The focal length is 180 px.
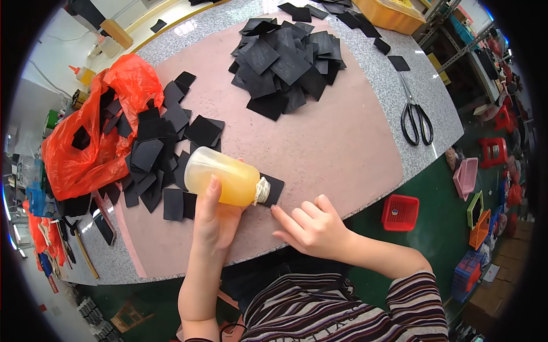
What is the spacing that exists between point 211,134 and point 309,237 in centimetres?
24.6

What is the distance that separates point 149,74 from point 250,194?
0.350m

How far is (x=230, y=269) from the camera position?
453 mm

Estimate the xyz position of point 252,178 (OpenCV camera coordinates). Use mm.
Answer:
(-25, 6, 220)

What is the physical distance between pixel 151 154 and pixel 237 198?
21.0cm

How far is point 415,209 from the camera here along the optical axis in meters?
0.918

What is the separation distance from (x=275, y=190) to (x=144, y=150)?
270 mm

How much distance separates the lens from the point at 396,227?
895mm

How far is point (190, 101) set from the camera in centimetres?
31.9

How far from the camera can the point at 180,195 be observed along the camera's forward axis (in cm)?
30.0

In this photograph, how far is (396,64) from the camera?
308mm

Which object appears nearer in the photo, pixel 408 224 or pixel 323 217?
pixel 323 217

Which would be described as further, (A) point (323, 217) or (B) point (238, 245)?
(B) point (238, 245)

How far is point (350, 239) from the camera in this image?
0.844 feet

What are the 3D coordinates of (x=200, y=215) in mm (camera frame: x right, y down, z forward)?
(-97, 57, 217)

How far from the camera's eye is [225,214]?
259mm

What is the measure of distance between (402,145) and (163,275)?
0.624m

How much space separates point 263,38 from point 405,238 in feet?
5.526

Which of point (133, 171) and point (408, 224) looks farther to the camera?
point (408, 224)

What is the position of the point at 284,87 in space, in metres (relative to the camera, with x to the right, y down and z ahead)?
(0.022, -0.156, 0.289)

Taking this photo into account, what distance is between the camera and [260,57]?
0.263 metres
